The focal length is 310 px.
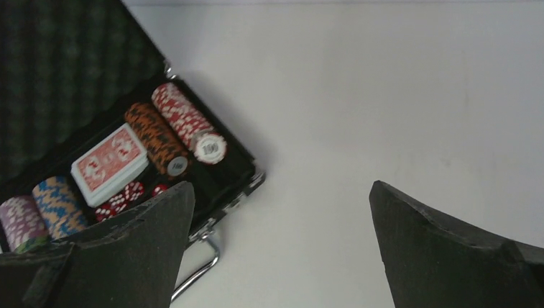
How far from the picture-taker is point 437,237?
83mm

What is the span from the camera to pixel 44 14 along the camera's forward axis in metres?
0.335

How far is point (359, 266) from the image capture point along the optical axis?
1.068ft

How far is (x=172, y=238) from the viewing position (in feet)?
0.389

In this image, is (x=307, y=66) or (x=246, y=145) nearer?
(x=246, y=145)

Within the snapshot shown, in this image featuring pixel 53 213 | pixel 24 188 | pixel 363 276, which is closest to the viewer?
pixel 363 276

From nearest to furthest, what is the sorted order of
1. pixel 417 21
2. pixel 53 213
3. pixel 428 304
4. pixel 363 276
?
pixel 428 304, pixel 363 276, pixel 53 213, pixel 417 21

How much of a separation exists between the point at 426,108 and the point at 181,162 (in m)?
0.312

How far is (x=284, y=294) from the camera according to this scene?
1.082 feet

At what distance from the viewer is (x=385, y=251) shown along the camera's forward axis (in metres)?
0.124

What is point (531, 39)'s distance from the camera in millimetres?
389

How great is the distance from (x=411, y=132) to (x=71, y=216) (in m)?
0.420

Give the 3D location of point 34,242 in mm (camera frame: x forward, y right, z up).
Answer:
(365, -272, -101)

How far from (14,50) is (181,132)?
189 mm

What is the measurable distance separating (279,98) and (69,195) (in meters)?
0.294

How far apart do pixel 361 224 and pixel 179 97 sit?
10.85 inches

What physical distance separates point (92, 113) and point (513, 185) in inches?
20.44

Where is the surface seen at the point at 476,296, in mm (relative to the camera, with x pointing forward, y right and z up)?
(66, 45, -32)

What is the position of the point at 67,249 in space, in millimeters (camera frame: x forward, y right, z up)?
(72, -47, -22)

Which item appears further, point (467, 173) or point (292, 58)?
point (292, 58)

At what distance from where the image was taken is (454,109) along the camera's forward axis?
14.67 inches

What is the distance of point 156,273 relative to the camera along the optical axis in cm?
10.5

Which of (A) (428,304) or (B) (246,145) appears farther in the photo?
(B) (246,145)
